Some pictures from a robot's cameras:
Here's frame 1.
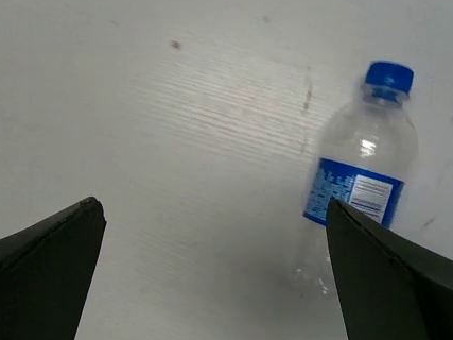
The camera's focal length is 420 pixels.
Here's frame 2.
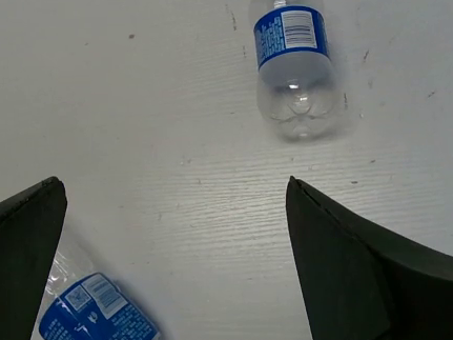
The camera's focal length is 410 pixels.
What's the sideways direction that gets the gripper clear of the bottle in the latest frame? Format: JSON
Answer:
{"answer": "left"}
